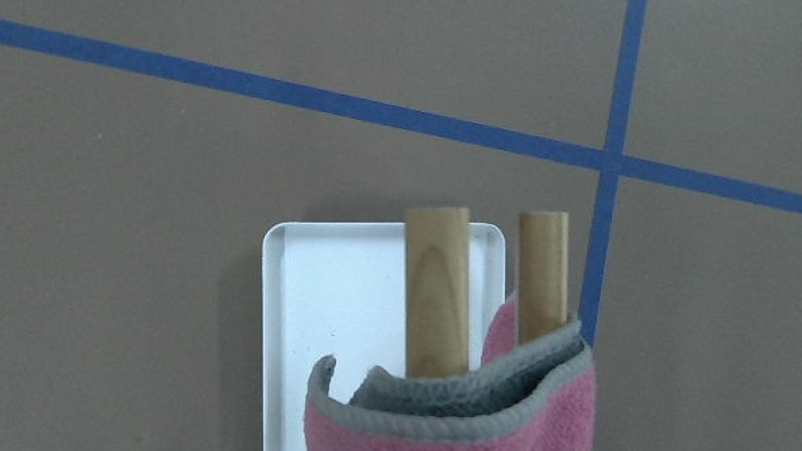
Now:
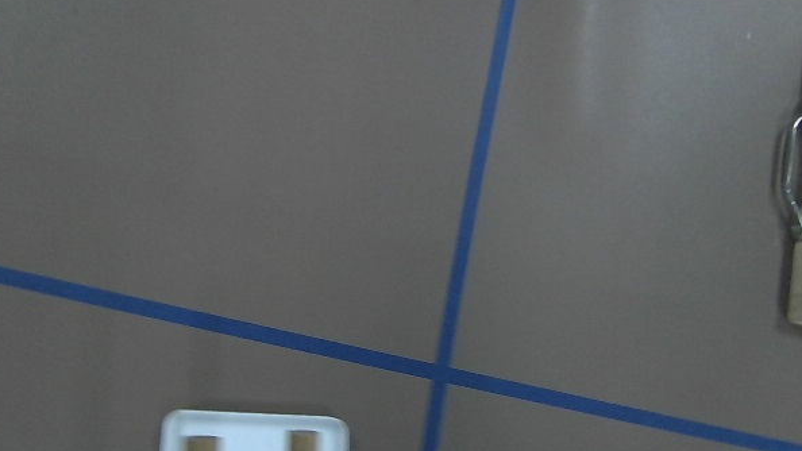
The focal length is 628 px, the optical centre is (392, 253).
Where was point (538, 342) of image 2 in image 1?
[724, 120]
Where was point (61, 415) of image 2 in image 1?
[125, 228]
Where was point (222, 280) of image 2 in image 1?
[323, 39]
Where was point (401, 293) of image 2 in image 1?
[558, 58]
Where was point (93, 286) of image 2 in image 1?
[147, 49]
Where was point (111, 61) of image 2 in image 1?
out of view
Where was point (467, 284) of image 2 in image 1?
[639, 45]
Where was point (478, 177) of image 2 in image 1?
out of view
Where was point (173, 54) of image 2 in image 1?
out of view
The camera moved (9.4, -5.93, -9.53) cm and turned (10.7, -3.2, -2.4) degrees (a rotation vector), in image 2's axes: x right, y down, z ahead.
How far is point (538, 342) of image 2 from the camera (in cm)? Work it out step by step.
In image 1: (724, 120)
Lens distortion: small
Without the rotation = (724, 120) rotated by (-10.7, 3.2, 2.4) degrees = (766, 252)
Shift in x = 766 - 538 = 228 px
Pixels from centre = 766 - 392 = 374 px
Depth = (focal length * move right - pixels from centre * move ahead) / shift = (628 * 9.4 - 374 * (-9.53)) / 228 = (5903.2 - (-3564.22)) / 228 = 9467.42 / 228 = 41.5 cm
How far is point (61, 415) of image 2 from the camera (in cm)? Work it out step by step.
In image 1: (125, 228)
Lens distortion: small
Without the rotation = (125, 228) rotated by (-10.7, 3.2, 2.4) degrees = (162, 335)
Shift in x = 162 - 61 = 101 px
Pixels from centre = 162 - 392 = -230 px
Depth = (focal length * move right - pixels from centre * move ahead) / shift = (628 * 9.4 - (-230) * (-9.53)) / 101 = (5903.2 - 2191.9) / 101 = 3711.3 / 101 = 36.7 cm
